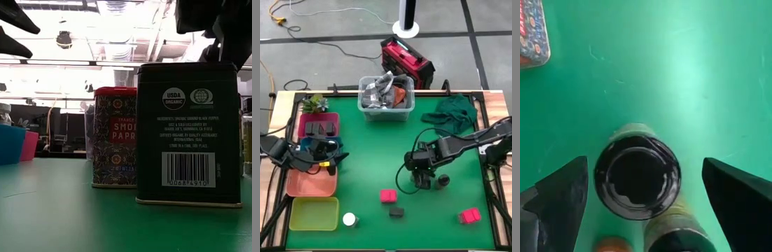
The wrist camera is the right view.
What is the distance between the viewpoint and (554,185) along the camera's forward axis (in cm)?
7.1

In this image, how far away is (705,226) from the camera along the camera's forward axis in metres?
0.230

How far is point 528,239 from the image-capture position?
0.050 m

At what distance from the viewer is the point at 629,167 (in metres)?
0.111

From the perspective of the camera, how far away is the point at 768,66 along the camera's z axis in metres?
0.223

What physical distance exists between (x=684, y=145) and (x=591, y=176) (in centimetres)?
9.5

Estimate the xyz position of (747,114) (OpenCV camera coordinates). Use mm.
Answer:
(96, -11, 225)

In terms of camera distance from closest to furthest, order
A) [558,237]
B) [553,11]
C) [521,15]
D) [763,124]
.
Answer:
[558,237] → [521,15] → [553,11] → [763,124]

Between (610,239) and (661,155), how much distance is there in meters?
0.149

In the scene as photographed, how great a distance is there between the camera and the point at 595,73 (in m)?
0.212

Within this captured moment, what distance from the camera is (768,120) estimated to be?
0.743ft

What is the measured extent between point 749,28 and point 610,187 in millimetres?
197

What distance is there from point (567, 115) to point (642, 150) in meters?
0.126

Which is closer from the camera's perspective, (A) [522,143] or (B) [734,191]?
(B) [734,191]

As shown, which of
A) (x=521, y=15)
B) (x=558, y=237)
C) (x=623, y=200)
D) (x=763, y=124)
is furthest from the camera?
(x=763, y=124)

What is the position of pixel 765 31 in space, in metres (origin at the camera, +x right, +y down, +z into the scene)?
(0.109, -0.087, 0.220)

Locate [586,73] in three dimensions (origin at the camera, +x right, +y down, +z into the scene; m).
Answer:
(-0.056, -0.050, 0.211)

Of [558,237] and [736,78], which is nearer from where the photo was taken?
[558,237]

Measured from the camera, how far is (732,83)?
22.1 cm

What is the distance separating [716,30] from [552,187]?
8.06 inches

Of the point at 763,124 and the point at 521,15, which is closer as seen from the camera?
the point at 521,15

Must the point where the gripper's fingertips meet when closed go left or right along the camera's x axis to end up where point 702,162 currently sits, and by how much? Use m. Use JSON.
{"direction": "right", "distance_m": 0.054}

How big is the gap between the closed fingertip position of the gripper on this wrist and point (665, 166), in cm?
1.0

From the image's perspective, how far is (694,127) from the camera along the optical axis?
0.727 feet

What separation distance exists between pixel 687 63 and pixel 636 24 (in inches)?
2.35

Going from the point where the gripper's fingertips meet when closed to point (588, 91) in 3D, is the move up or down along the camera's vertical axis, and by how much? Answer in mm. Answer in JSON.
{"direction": "up", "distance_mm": 52}

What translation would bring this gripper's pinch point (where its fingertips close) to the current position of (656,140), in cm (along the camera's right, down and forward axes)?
(0.5, -1.2, 0.8)
